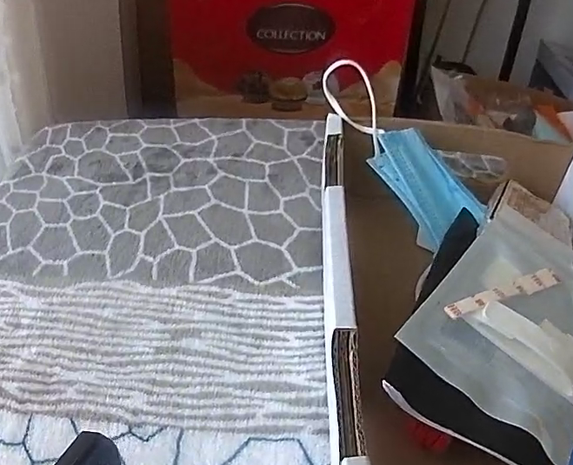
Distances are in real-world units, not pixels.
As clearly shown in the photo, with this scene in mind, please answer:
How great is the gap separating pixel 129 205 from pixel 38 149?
0.12 m

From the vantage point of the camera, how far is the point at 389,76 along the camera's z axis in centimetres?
74.4

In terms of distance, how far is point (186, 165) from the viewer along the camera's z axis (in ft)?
1.28

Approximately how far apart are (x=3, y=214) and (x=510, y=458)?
13.69 inches

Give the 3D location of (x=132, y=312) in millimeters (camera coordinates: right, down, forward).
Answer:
(-85, 42, 285)

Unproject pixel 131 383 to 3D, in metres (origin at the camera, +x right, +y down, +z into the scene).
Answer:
(-0.077, 0.072, 0.250)

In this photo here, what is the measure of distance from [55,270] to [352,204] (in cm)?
19.5

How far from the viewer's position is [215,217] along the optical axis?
346 mm

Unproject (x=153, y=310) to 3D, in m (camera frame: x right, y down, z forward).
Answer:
(-0.073, 0.041, 0.286)

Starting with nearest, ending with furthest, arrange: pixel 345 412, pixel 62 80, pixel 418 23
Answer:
1. pixel 345 412
2. pixel 62 80
3. pixel 418 23

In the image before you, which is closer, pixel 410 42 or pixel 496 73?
pixel 410 42

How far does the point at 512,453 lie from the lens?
18.7 cm

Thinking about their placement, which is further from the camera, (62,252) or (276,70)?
(276,70)

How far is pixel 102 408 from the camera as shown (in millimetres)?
238

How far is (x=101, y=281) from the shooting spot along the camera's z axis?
30.2cm

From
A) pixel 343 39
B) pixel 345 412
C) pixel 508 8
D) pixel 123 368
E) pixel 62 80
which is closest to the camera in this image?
pixel 345 412

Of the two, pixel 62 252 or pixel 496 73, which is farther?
pixel 496 73

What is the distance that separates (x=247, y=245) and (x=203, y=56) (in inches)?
18.49

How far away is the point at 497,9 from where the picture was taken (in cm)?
103.8

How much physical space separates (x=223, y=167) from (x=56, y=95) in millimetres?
292

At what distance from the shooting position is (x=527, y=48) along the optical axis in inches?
43.82

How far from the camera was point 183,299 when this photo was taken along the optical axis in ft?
0.96

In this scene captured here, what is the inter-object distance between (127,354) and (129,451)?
56 mm
